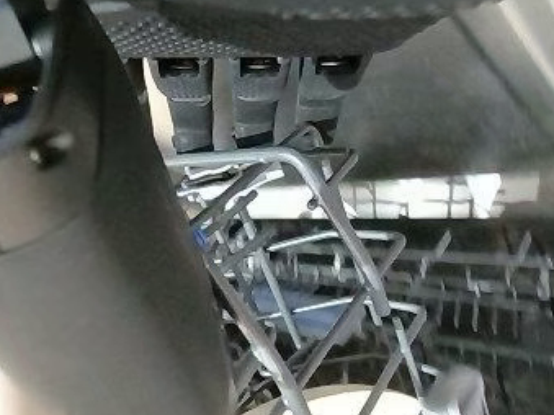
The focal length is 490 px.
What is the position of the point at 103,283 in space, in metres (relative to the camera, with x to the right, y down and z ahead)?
(-0.021, 0.009, 0.058)

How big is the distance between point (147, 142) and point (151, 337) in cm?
2.6

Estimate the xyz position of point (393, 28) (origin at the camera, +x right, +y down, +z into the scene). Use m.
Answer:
(0.016, -0.025, 0.076)

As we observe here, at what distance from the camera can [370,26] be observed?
0.247 feet

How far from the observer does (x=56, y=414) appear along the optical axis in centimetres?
6.9

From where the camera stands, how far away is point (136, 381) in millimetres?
66

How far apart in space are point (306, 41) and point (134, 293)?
1.83 inches

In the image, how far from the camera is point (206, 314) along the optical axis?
0.248 ft

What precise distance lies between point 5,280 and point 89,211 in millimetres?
13

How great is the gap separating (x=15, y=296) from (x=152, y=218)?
0.020 metres

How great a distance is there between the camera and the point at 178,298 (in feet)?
0.225

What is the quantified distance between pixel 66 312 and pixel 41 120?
2.3 centimetres

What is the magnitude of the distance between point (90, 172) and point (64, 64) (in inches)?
0.47

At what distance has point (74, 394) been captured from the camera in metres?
0.064

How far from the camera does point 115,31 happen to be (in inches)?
2.95

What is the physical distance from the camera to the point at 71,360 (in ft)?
0.200

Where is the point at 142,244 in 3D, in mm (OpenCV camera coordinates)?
(-17, 5, 62)

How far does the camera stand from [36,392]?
0.212 feet
